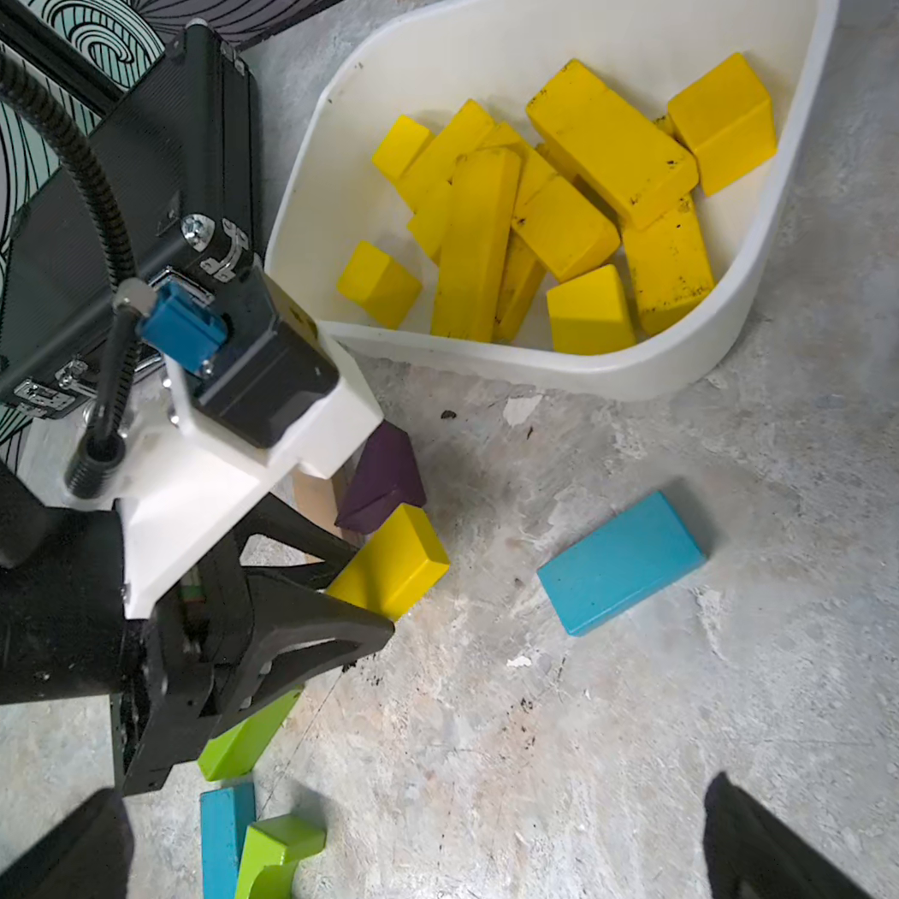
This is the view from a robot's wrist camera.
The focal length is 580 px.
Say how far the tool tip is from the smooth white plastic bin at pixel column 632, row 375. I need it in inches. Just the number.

6.2

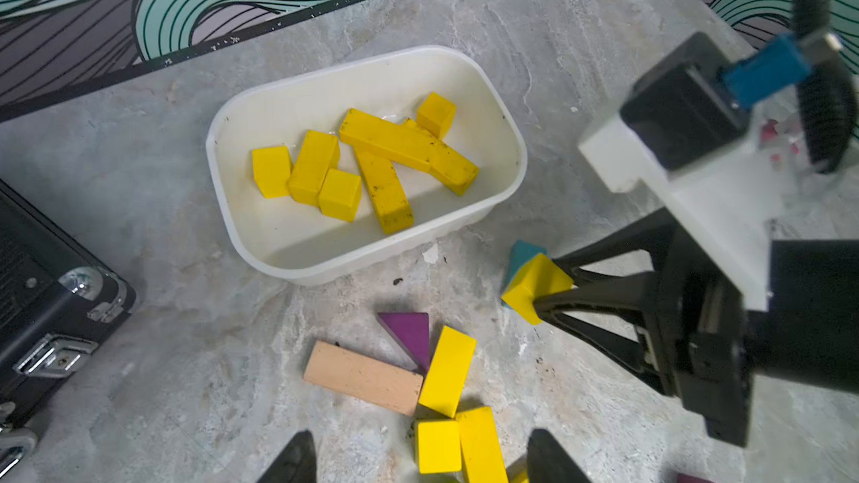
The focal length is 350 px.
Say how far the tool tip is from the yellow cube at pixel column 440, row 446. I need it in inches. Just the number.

6.7

